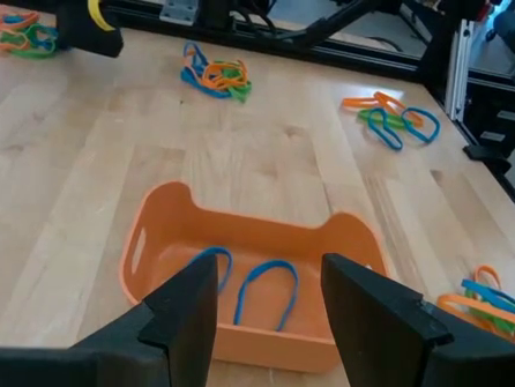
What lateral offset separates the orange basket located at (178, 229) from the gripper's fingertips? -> 0.053 m to the left.
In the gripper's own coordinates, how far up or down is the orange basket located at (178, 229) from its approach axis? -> 0.049 m down.
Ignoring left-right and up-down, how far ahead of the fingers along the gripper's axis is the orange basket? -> 0.154 m.
